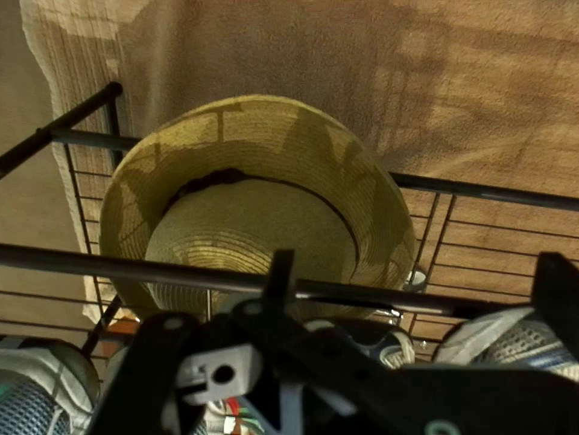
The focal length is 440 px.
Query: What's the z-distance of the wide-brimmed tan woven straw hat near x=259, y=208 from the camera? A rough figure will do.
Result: Roughly 39 cm.
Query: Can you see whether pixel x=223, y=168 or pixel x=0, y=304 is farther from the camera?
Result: Pixel x=0, y=304.
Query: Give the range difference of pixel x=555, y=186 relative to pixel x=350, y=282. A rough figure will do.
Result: Roughly 11 cm.
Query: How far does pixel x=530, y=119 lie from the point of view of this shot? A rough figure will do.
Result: Roughly 52 cm.
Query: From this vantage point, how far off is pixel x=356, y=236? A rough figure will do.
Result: Roughly 43 cm.
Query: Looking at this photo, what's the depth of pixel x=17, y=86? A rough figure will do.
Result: Roughly 144 cm.
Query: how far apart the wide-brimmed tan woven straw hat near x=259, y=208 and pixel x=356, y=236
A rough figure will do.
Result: Roughly 11 cm.
